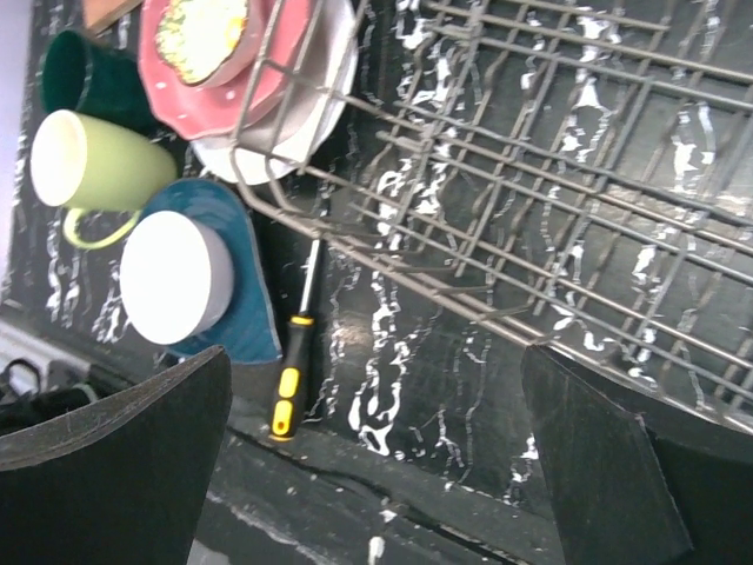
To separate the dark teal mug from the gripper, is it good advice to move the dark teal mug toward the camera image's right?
no
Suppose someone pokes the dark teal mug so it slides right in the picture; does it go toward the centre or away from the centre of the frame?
toward the centre
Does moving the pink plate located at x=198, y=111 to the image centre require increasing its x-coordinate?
yes
